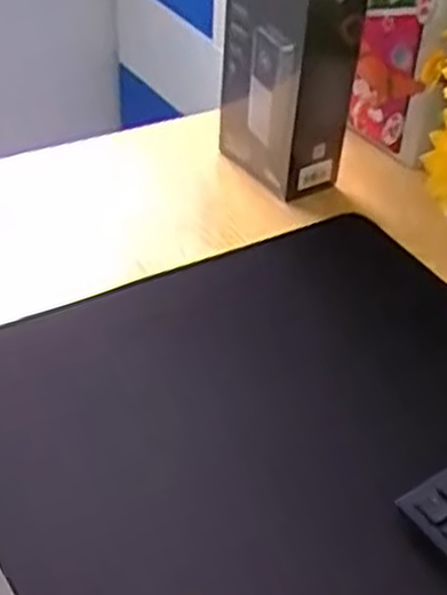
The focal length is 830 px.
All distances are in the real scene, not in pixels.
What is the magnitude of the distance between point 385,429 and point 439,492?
0.544 ft

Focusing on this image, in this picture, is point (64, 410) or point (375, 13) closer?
point (64, 410)

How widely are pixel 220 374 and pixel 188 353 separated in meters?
0.029

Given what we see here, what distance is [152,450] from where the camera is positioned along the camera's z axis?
0.605 m

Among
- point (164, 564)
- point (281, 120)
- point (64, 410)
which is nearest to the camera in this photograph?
point (64, 410)

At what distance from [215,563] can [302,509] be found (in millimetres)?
83

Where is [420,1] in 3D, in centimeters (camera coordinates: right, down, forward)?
(16.4, -24.3, 71.7)

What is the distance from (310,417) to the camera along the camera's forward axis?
2.050 feet

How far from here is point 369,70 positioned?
2.558 ft

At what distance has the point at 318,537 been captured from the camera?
0.660 m

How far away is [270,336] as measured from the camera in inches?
23.54

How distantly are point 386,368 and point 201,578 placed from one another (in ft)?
0.742

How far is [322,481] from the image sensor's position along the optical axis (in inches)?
25.39

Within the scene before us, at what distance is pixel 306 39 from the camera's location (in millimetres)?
676

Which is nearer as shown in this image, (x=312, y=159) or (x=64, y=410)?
(x=64, y=410)

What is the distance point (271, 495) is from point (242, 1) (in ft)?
1.276

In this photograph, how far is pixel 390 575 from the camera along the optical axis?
669 millimetres

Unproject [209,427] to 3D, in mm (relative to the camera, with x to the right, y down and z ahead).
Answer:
(-10, 96, 609)

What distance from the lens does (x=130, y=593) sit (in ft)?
2.117

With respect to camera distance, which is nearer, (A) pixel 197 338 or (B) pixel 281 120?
(A) pixel 197 338

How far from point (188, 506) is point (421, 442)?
193 mm

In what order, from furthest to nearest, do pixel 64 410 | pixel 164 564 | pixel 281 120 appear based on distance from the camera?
pixel 281 120 → pixel 164 564 → pixel 64 410

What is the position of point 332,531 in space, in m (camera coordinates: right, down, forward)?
(0.088, 0.191, 0.659)
